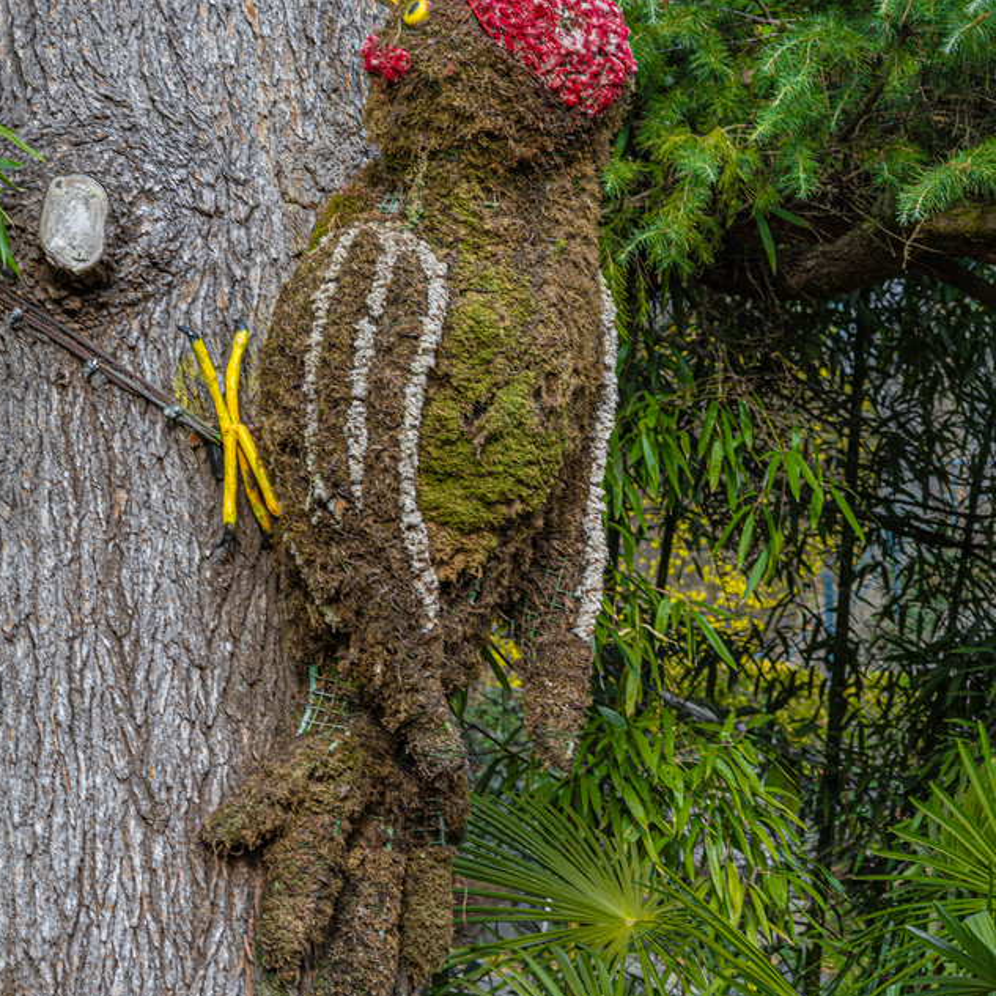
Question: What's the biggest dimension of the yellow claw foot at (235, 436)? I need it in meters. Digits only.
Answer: 0.36

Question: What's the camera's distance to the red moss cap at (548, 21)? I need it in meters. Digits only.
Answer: 2.76

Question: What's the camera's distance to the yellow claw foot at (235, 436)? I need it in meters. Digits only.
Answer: 2.86

